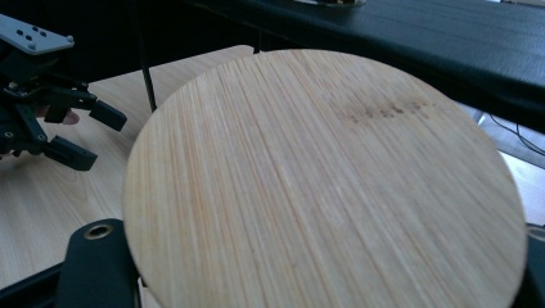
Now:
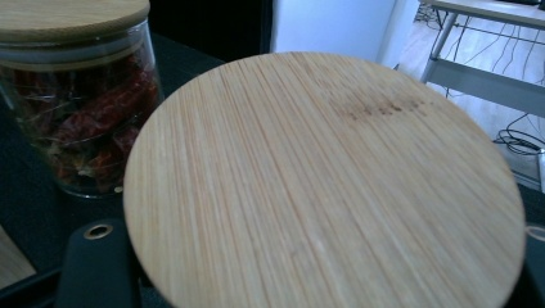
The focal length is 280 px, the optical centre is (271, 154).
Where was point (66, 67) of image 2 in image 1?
out of view
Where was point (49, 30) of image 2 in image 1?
out of view
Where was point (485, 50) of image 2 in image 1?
out of view
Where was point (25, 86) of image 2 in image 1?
out of view
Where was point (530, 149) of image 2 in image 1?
out of view
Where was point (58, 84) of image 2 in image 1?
out of view
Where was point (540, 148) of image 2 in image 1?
out of view
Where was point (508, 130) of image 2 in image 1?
out of view
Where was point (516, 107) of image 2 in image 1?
out of view
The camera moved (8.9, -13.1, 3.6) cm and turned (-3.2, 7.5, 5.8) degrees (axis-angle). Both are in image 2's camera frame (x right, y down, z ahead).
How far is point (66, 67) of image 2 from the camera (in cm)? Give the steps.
Same point in image 1: out of view, so can't triangulate
Depth by eye ~ 10.2 cm
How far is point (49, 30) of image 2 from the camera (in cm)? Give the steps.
Same point in image 1: out of view, so can't triangulate
Depth by eye ~ 9.0 cm
